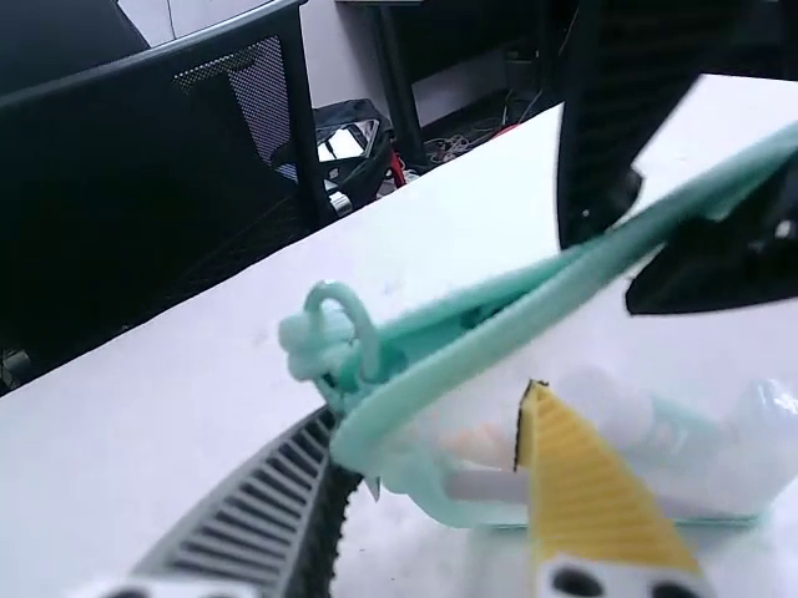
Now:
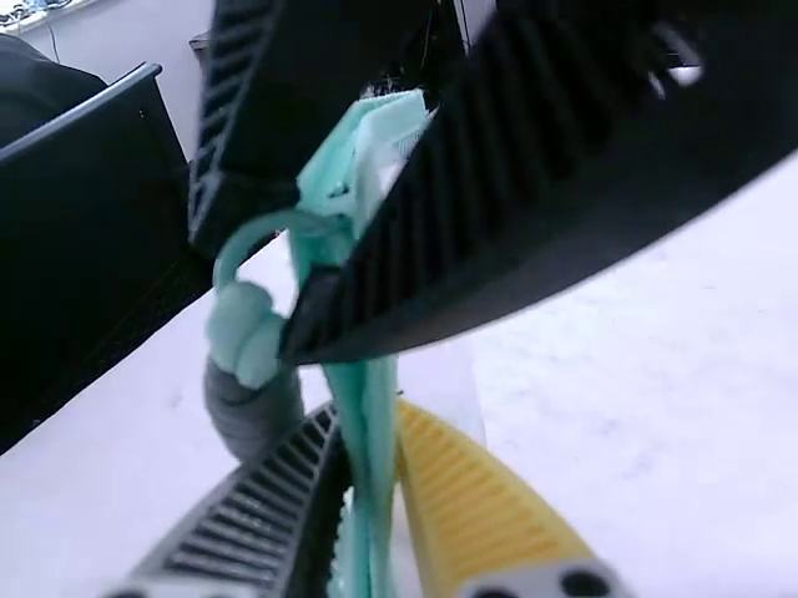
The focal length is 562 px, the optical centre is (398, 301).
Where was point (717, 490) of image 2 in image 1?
out of view
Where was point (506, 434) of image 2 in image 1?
hidden
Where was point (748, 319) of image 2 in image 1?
out of view
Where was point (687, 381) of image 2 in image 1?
out of view
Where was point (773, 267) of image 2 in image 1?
out of view
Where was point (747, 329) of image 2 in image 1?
out of view
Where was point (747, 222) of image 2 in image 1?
out of view
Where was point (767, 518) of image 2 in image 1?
out of view
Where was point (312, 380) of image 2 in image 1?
hidden
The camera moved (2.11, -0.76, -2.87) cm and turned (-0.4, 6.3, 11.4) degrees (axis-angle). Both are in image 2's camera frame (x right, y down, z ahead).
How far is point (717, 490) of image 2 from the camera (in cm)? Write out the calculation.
In image 1: out of view, so can't triangulate
Depth ≈ 24.4 cm
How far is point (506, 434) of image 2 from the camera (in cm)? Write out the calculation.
In image 1: hidden, so can't triangulate
Depth ≈ 29.3 cm
